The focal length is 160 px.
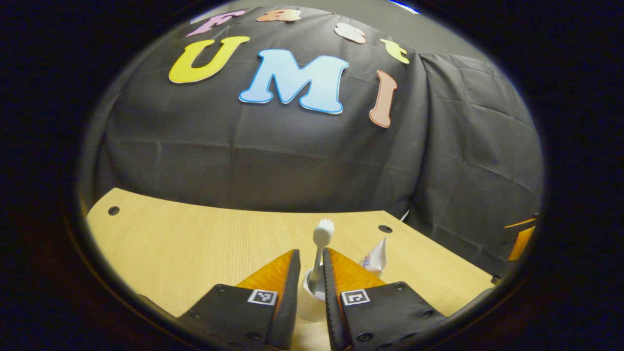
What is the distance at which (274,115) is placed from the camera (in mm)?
499

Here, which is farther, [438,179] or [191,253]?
[438,179]

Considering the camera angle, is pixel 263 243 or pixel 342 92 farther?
pixel 342 92

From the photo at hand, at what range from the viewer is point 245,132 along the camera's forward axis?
48.4 cm

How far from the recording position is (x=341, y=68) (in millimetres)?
515

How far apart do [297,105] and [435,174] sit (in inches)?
33.93

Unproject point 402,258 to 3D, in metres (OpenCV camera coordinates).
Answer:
(0.261, 0.260, 0.342)

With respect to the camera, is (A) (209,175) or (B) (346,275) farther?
(A) (209,175)

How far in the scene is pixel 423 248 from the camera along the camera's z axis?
0.392 m

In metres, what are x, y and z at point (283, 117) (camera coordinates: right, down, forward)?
(-0.104, -0.254, 0.512)

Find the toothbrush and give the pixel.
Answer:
(319, 253)

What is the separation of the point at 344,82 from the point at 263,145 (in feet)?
1.519

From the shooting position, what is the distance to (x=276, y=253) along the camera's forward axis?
307 mm

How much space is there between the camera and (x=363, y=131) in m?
0.636

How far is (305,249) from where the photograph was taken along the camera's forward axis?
1.148 ft

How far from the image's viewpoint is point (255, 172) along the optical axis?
1.756 feet

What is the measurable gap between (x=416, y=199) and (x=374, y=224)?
1.596 feet

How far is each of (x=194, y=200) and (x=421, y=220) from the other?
118.3 centimetres
